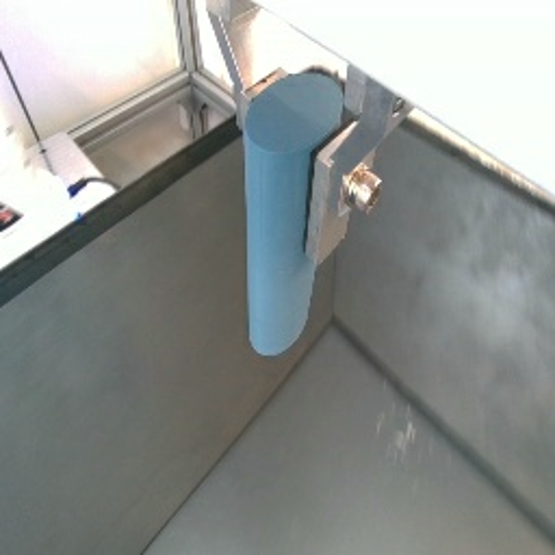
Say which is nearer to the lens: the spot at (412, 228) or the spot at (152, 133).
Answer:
That's the spot at (412, 228).
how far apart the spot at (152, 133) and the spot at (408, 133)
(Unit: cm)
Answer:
Approximately 62.8 cm.
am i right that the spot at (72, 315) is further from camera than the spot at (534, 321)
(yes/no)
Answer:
no
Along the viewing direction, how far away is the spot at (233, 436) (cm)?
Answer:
37.0 cm, roughly.
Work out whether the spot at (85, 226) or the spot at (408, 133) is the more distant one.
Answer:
That would be the spot at (408, 133).
